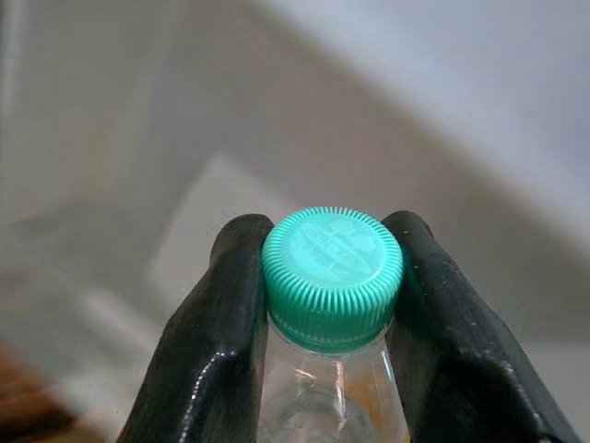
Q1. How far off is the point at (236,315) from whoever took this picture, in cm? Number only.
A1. 6.2

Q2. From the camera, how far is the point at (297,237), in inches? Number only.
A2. 3.2

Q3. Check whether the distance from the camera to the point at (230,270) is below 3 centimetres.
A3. No

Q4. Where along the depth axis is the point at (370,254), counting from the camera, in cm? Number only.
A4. 7.7

